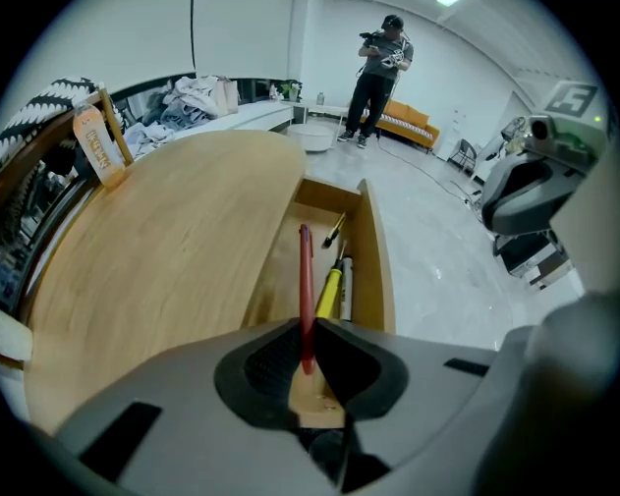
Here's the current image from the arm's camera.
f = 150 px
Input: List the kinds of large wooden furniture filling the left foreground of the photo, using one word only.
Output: Table
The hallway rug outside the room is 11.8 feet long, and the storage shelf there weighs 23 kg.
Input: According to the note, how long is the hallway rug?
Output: 11.8 feet
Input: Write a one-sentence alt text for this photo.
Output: A gripper holds a red pen-like object over an open drawer while a person stands in the background.
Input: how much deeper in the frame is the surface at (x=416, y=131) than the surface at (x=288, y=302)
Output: ~170.9 cm.
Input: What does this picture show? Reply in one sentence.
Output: A fisheye view of a bright room shows a gripper holding a slim red item above an open wooden drawer with a few tools inside, and a person in a cap standing farther back.
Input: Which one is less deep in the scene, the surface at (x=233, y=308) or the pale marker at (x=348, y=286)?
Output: The surface at (x=233, y=308).
